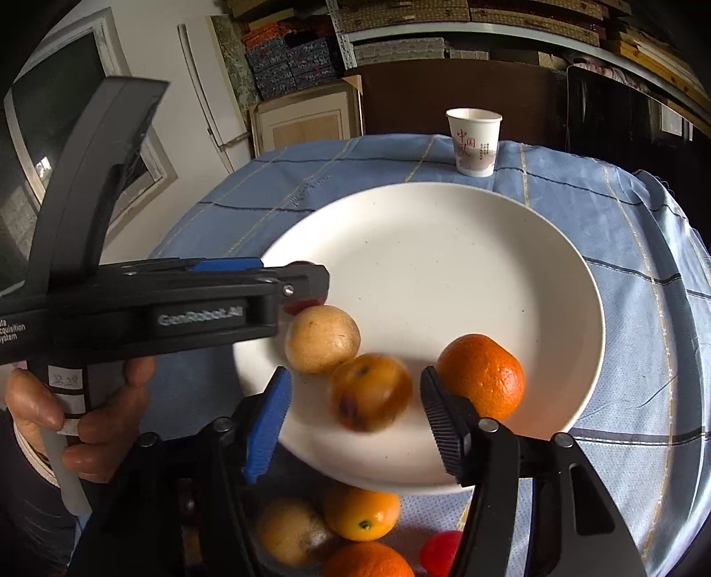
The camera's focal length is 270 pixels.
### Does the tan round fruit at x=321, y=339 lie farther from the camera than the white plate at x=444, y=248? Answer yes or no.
no

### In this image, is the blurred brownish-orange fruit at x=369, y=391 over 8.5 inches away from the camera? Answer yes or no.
no

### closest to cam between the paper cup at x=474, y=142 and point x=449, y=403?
Point x=449, y=403 is closer.

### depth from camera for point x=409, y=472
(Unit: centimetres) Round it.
Depth: 11 centimetres.

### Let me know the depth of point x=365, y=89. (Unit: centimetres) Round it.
Approximately 93 centimetres.

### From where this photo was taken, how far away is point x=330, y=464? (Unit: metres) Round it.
I'd estimate 0.11 metres.

